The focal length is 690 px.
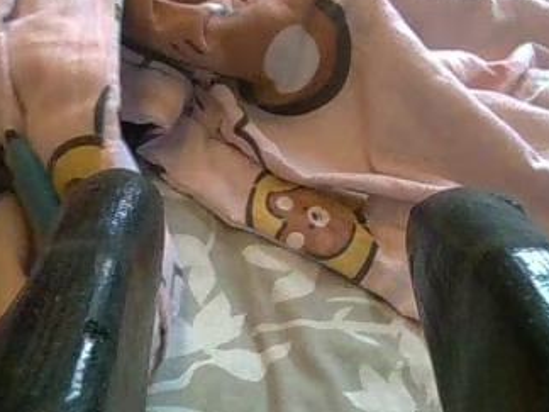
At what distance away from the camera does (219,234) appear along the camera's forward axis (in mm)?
369

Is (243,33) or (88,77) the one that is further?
(243,33)

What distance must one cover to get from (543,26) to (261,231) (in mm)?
325

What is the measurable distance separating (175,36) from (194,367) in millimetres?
181

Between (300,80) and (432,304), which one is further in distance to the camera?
(300,80)

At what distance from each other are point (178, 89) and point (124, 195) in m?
0.306

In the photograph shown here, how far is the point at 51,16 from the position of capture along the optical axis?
29.6cm

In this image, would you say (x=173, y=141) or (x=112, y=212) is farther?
(x=173, y=141)

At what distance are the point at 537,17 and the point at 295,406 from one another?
0.396 meters

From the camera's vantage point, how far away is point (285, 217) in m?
0.371

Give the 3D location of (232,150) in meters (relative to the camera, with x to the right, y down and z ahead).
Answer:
(-0.024, -0.032, 0.395)

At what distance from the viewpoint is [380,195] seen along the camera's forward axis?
0.374 metres

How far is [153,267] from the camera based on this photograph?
3.80 inches

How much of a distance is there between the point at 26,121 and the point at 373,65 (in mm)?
212

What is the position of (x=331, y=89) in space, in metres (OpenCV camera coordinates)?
(0.034, -0.071, 0.416)

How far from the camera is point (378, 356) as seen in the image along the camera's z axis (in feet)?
1.078

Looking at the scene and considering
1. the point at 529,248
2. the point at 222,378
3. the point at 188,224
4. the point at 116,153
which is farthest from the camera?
the point at 188,224

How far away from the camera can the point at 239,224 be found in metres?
0.371

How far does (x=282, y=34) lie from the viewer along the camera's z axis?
0.399 metres

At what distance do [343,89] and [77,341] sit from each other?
1.200 ft

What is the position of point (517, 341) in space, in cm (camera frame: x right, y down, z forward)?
(2.4, 1.3, 6.9)

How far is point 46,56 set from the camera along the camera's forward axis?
0.275m

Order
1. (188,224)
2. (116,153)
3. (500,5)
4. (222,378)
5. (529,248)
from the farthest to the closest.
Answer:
(500,5), (188,224), (222,378), (116,153), (529,248)
